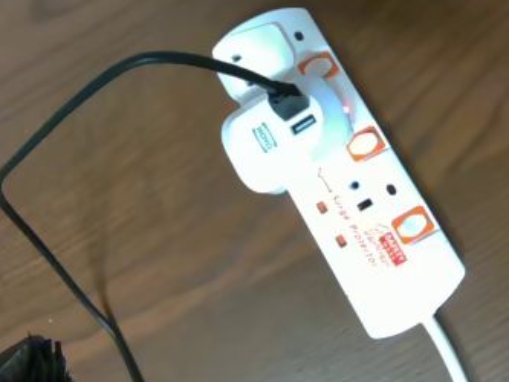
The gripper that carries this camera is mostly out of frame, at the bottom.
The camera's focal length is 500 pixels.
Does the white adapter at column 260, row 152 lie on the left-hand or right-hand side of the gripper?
Left.
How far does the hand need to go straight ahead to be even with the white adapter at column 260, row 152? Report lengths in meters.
0.181 meters.
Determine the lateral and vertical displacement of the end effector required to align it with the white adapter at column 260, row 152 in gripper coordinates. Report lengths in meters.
Left by 0.017 meters; down by 0.026 meters.
